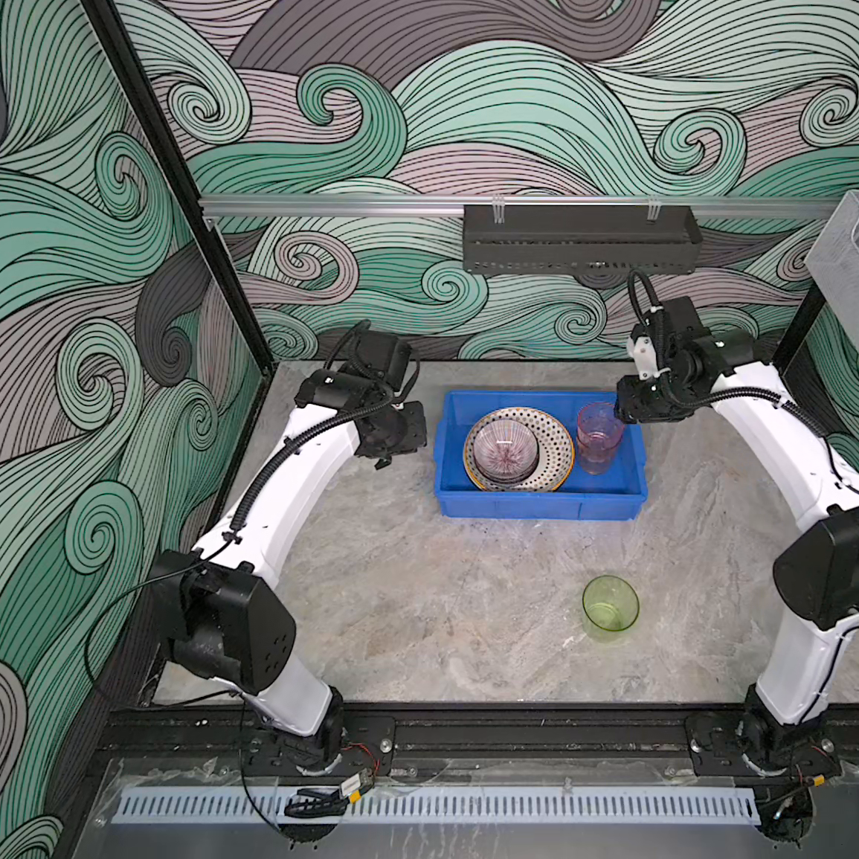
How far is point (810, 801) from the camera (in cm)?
71.2
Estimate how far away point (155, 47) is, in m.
0.787
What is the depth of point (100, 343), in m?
0.764
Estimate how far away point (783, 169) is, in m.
0.934
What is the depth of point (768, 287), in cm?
112.9
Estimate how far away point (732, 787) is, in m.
0.721
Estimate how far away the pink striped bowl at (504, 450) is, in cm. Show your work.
Physical span ≈ 11.3 cm
Opposite edges: (482, 472), (527, 427)
Span in the image = sqrt((527 - 482)^2 + (472 - 427)^2) = 64 px
Focal length ≈ 540 px
Distance = focal length * physical span / span in the image = 540 * 11.3 / 64 = 95.3 cm
